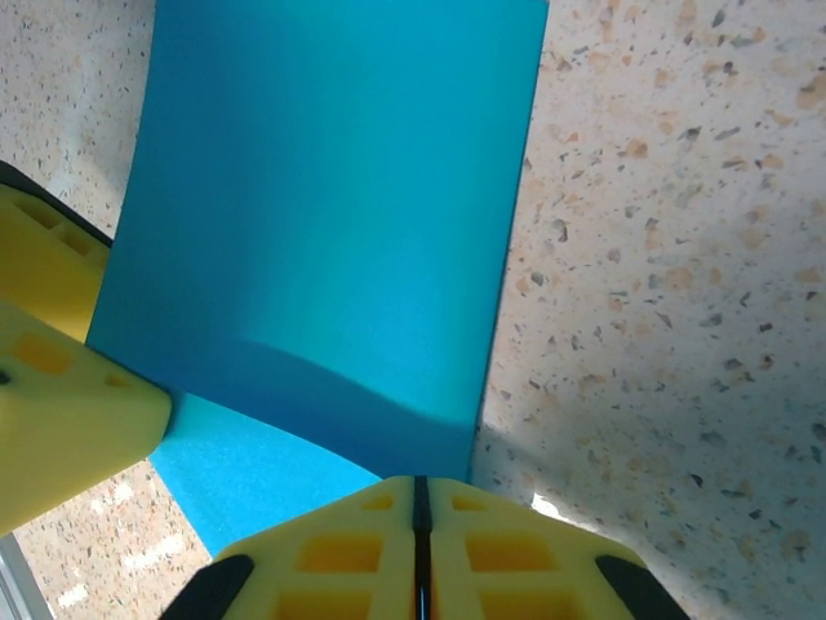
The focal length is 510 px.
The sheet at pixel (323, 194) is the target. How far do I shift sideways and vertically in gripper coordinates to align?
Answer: left: 2.4 centimetres; up: 4.4 centimetres
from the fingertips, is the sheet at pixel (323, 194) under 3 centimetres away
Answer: no
